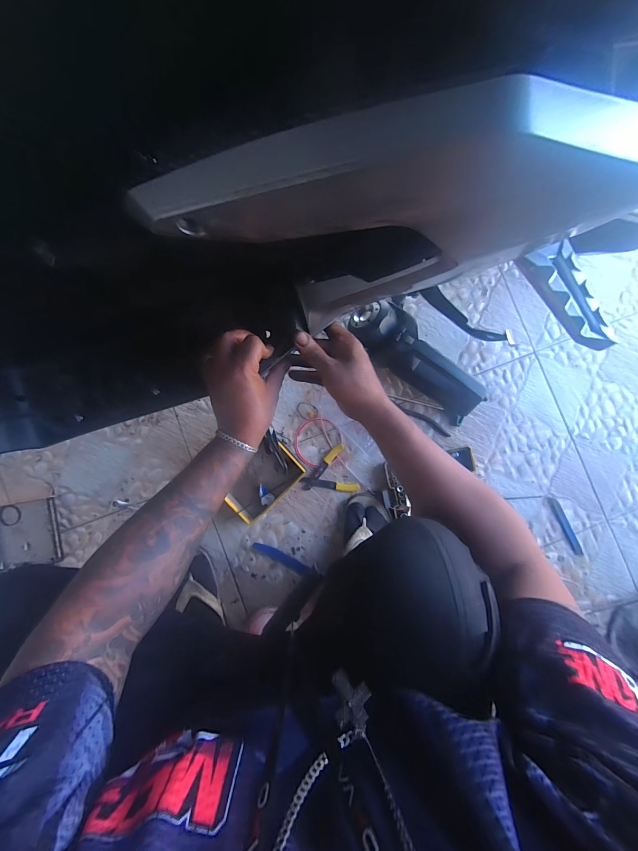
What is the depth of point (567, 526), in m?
0.691
